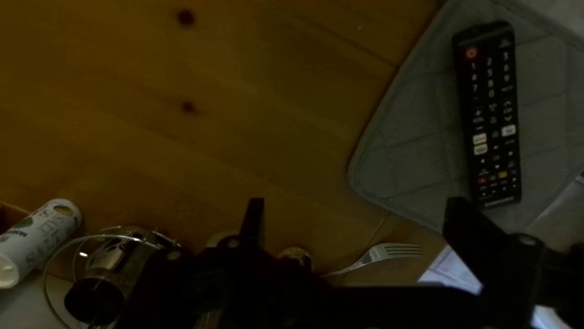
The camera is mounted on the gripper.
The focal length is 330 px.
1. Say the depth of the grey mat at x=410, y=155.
around 31.8 centimeters
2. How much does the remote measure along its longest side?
around 16.0 centimeters
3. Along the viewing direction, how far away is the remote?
around 27.2 centimeters
